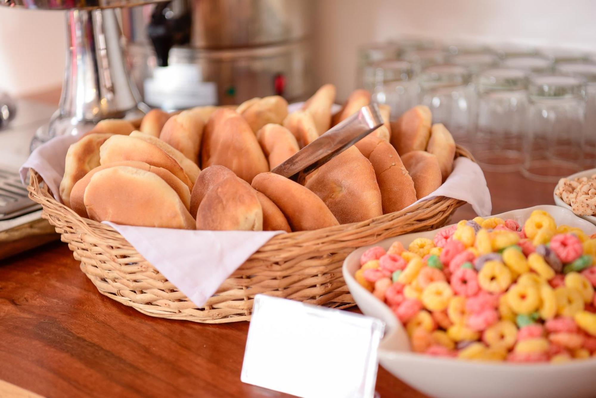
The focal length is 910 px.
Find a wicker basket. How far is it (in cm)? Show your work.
Position in the image: (257, 275)
Endpoints: (81, 269), (463, 203)
Span in the image = √((463 − 81)² + (269 − 203)²) = 388 px
Actual span ≈ 33.4 cm
Distance = focal length × actual span / span in the image = 910 × 33.4 / 388 = 78.3 cm
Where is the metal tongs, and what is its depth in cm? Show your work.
Position in the image: (330, 144)
Endpoints: (282, 175), (378, 112)
Span in the image = √((378 − 282)² + (175 − 112)²) = 115 px
Actual span ≈ 10.3 cm
Distance = focal length × actual span / span in the image = 910 × 10.3 / 115 = 81.5 cm
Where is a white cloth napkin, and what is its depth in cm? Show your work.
Position in the image: (220, 246)
Endpoints: (23, 182), (488, 214)
Span in the image = √((488 − 23)² + (214 − 182)²) = 466 px
Actual span ≈ 38.5 cm
Distance = focal length × actual span / span in the image = 910 × 38.5 / 466 = 75.2 cm
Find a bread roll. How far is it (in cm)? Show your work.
Position in the image: (132, 164)
Endpoints: (70, 192), (183, 183)
Span in the image = √((183 − 70)² + (192 − 183)²) = 113 px
Actual span ≈ 10.4 cm
Distance = focal length × actual span / span in the image = 910 × 10.4 / 113 = 83.8 cm
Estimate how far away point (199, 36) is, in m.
1.314
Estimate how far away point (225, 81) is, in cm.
134.5
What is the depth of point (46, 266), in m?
0.933
